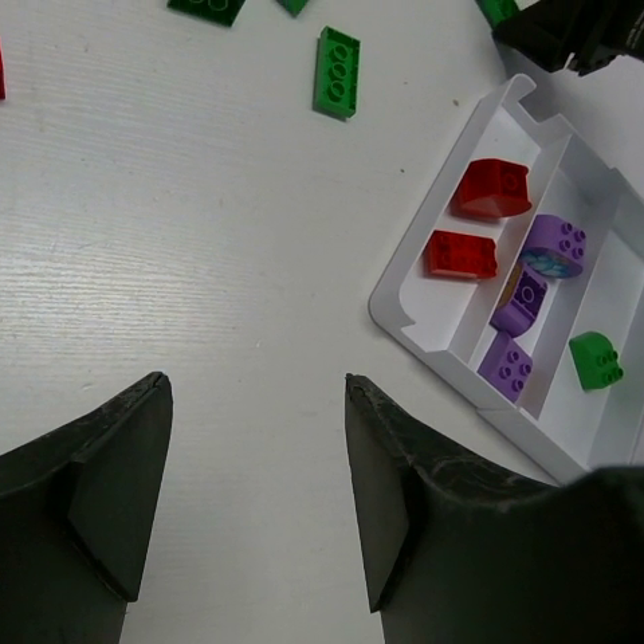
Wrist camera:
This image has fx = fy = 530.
> If the wrist camera were rolled a half turn about its viewing axis before the shot, which side of the green lego at (337, 61) would the purple brick at (507, 368) appear on, right or left?
left
> From the wrist camera's view, which side of the purple brick at (507, 368) faces toward the gripper: right or left?
left
> If the photo is revealed on screen with a downward wipe, which of the purple brick at (507, 368) or the green lego at (337, 61) shows up first?
the green lego
